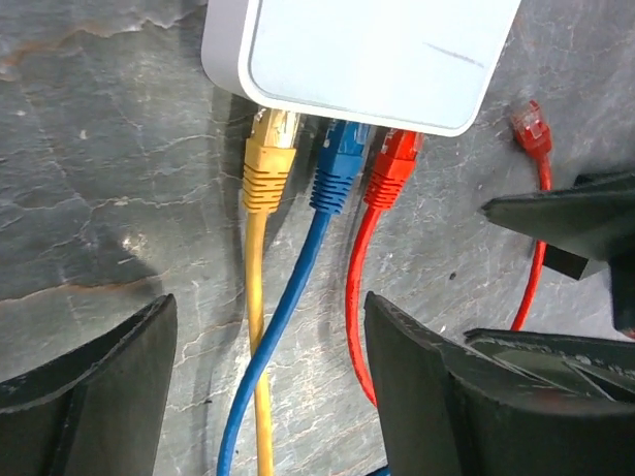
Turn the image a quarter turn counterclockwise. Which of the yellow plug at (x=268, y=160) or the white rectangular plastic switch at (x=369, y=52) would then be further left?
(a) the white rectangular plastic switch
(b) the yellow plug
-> (a) the white rectangular plastic switch
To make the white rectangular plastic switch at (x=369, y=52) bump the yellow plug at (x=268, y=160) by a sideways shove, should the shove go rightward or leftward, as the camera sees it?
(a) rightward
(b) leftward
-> (b) leftward
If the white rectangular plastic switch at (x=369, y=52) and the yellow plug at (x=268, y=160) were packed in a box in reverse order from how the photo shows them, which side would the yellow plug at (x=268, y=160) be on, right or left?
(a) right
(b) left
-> (a) right
